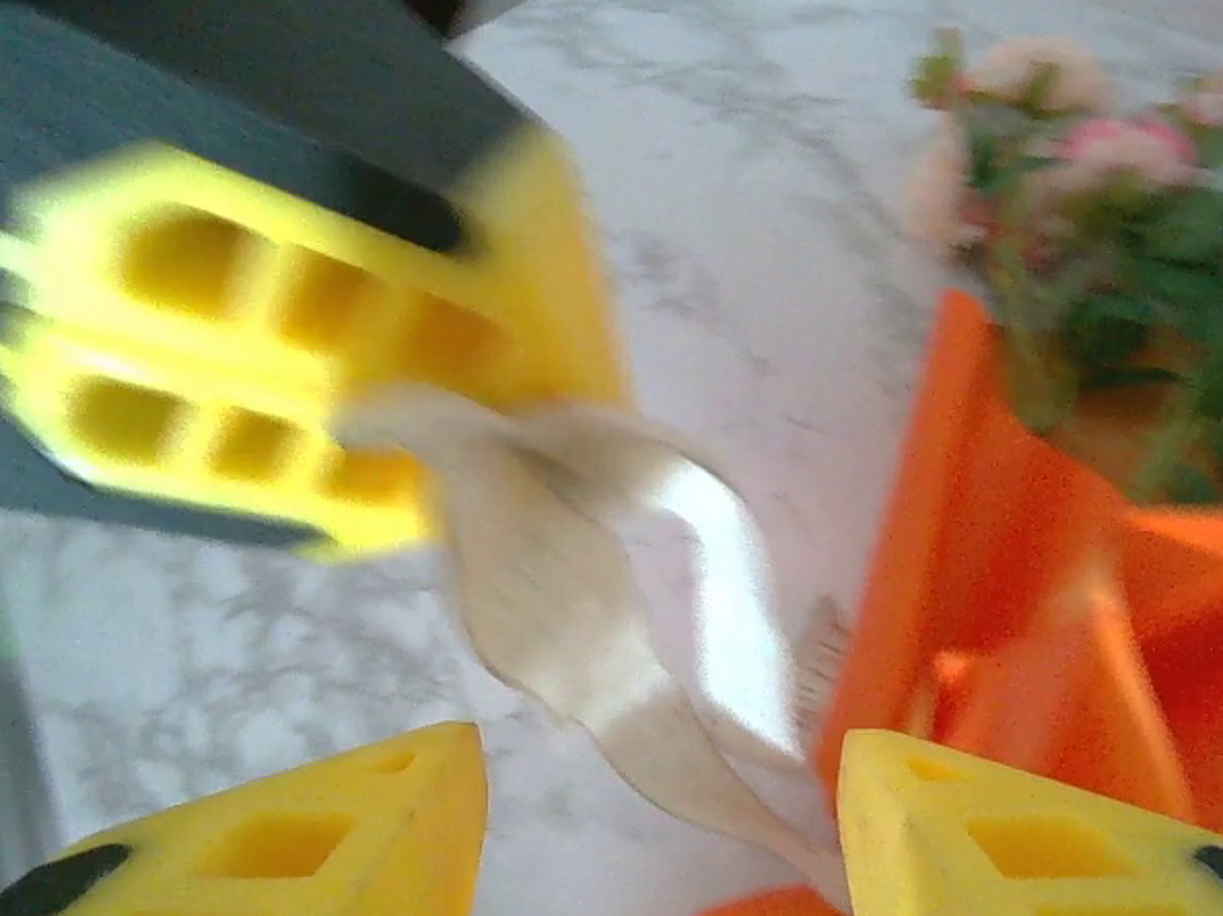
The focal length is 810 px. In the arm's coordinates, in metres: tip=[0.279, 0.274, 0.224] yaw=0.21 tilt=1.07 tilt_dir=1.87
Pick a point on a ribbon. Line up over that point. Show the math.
Ribbon: at (598, 614)
Going straight down, the gripper lands: below the picture
Offset right in the picture ≈ -0.007 m
Offset up in the picture ≈ 0.018 m
Picture right, in the arm's axes = (cos(yaw), sin(yaw)) = (cos(0.21), sin(0.21)) = (0.978, 0.208)
Picture up, in the arm's axes = (-sin(yaw), cos(yaw)) = (-0.208, 0.978)
Move = offset right · picture right + offset up · picture up = -0.007 · (0.978, 0.208) + 0.018 · (-0.208, 0.978) = (-0.011, 0.016) m
Goal = tip + move = (0.279, 0.274) + (-0.011, 0.016) = (0.268, 0.290) m
Distance to move = √((-0.011)² + 0.016²) = 0.019 m
Lined up already (within 0.02 m)? 0.019 < 0.02, so yes
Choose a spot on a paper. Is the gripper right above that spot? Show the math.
Paper: at (548, 597)
Going straight down, the gripper lands: below the picture
Offset right in the picture ≈ -0.012 m
Offset up in the picture ≈ 0.018 m
Picture right, in the arm's axes = (cos(yaw), sin(yaw)) = (cos(0.21), sin(0.21)) = (0.978, 0.208)
Picture up, in the arm's axes = (-sin(yaw), cos(yaw)) = (-0.208, 0.978)
Move = offset right · picture right + offset up · picture up = -0.012 · (0.978, 0.208) + 0.018 · (-0.208, 0.978) = (-0.015, 0.015) m
Goal = tip + move = (0.279, 0.274) + (-0.015, 0.015) = (0.264, 0.289) m
Distance to move = √((-0.015)² + 0.015²) = 0.021 m
Lined up (within 0.02 m)? 0.021 ≥ 0.02, so no
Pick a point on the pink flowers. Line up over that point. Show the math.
Pink flowers: at (1125, 155)
Going straight down, the gripper lands: below the picture
Offset right in the picture ≈ 0.180 m
Offset up in the picture ≈ 0.289 m
Picture right, in the arm's axes = (cos(yaw), sin(yaw)) = (cos(0.21), sin(0.21)) = (0.978, 0.208)
Picture up, in the arm's axes = (-sin(yaw), cos(yaw)) = (-0.208, 0.978)
Move = offset right · picture right + offset up · picture up = 0.180 · (0.978, 0.208) + 0.289 · (-0.208, 0.978) = (0.116, 0.320) m
Goal = tip + move = (0.279, 0.274) + (0.116, 0.320) = (0.395, 0.594) m
Distance to move = √(0.116² + 0.320²) = 0.340 m
Lined up already (within 0.02 m)? 0.340 ≥ 0.02, so no
